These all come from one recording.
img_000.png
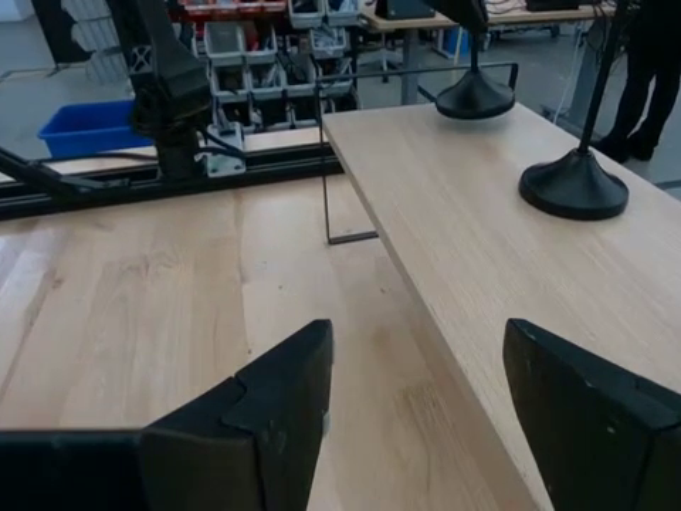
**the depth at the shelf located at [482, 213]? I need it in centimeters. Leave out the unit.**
28.5

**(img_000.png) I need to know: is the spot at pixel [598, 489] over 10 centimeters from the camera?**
Nope

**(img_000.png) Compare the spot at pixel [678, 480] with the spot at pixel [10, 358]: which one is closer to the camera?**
spot at pixel [678, 480]

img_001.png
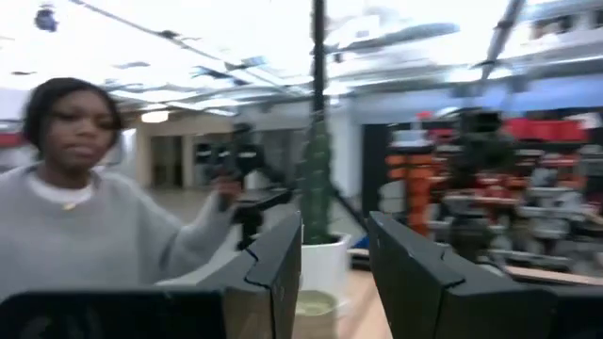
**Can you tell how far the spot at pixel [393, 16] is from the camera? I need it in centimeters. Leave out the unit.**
375.7

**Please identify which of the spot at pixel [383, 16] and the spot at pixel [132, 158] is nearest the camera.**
spot at pixel [383, 16]

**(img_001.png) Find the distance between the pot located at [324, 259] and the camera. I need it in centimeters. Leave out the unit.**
53.1

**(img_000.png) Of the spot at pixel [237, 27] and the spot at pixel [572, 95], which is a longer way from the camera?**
spot at pixel [572, 95]

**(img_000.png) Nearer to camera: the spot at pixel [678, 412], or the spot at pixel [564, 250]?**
spot at pixel [678, 412]

